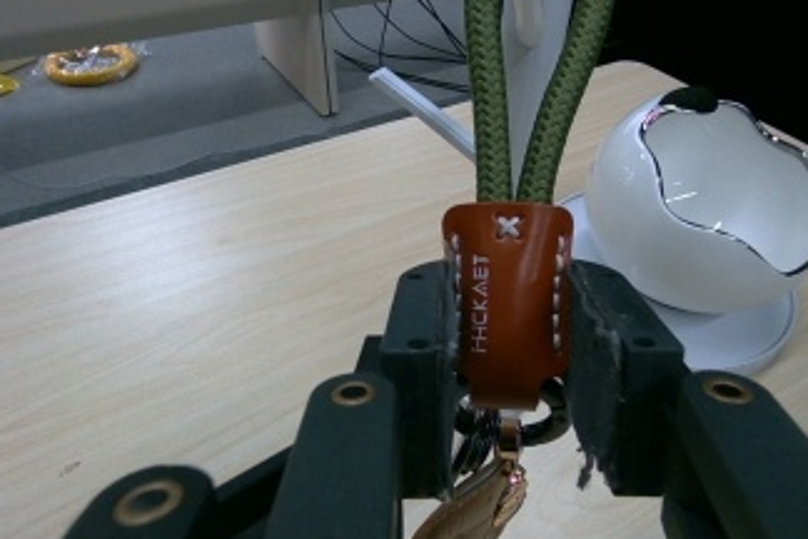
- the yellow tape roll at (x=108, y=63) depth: 185 cm
